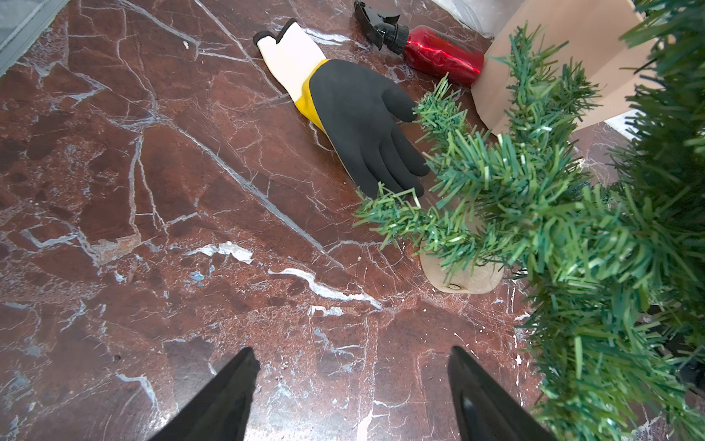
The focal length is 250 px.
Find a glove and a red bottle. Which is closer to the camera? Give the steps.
Glove: pixel (349, 98), depth: about 28.2 cm
Red bottle: pixel (431, 52), depth: about 34.0 cm
Comparison: 28.2 < 34.0
Closer to the camera: glove
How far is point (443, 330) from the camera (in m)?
0.29
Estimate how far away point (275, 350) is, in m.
0.23
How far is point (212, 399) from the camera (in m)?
0.07
